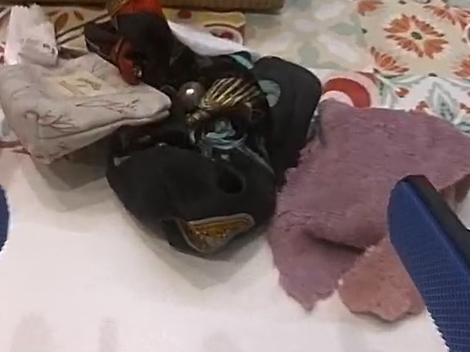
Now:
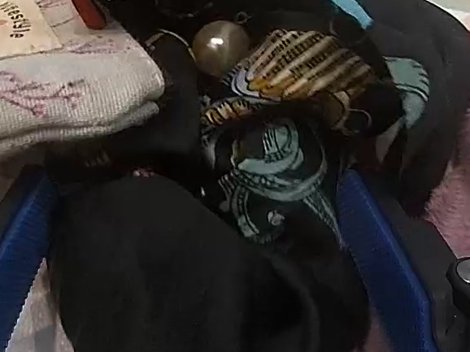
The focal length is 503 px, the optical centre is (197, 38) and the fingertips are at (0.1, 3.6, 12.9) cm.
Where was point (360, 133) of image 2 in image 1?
[259, 121]
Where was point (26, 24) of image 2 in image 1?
[98, 85]
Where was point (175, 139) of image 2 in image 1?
[177, 127]
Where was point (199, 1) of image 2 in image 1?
[179, 73]
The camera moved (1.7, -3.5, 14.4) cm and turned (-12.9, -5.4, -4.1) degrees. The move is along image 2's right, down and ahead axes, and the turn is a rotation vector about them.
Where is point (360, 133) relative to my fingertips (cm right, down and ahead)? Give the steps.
Match in image 1: (259, 121)
Lens distortion: small
Without the rotation = (259, 121) rotated by (12.9, 5.4, 4.1) degrees = (305, 13)
Parallax in y = 13 − 133 = -120 px
Pixels from centre = 13 − 38 = -25 px
Depth = (focal length × move down − pixels from centre × move ahead) / parallax = (503 × (-3.5) − (-25) × 14.4) / (-120) = (-1760.5 − (-360)) / (-120) = -1400.5 / (-120) = 11.7 cm
Right of the camera ≈ 4.0 cm
Down from the camera ≈ 2.3 cm
From the fingertips = (right, down, depth) − fingertips = (4.0, 2.3, 11.7) − (0.1, 3.6, 12.9) = (3.9, -1.3, -1.2) cm
Would closing now pinch that exact spot? maybe
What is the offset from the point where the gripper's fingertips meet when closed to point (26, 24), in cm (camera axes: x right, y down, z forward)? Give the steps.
Match in image 1: (98, 85)
Lens distortion: small
Without the rotation = (98, 85) rotated by (12.9, 5.4, 4.1) degrees = (147, -34)
Parallax in x = 147 − 26 = 121 px
Pixels from centre = 147 − 197 = -50 px
Depth = (focal length × move right − pixels from centre × move ahead) / parallax = (503 × 1.7 − (-50) × 14.4) / 121 = (855.1 − (-720)) / 121 = 1575.1 / 121 = 13.0 cm
Right of the camera ≈ -4.7 cm
Down from the camera ≈ -0.4 cm
From the fingertips = (right, down, depth) − fingertips = (-4.7, -0.4, 13.0) − (0.1, 3.6, 12.9) = (-4.8, -4.0, 0.1) cm
Would closing now pinch that exact spot? no
